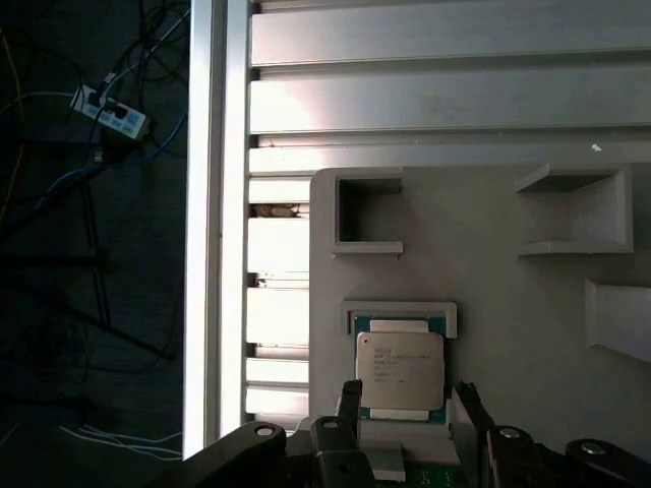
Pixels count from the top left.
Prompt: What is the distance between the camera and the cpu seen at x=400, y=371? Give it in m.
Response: 0.196

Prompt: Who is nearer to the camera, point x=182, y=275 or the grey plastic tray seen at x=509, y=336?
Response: grey plastic tray seen at x=509, y=336

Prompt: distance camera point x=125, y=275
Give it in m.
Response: 1.106

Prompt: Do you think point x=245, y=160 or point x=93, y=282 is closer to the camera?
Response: point x=245, y=160

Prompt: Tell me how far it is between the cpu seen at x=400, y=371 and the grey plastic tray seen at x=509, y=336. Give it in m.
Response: 0.060

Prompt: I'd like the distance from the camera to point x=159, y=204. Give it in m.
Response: 1.097

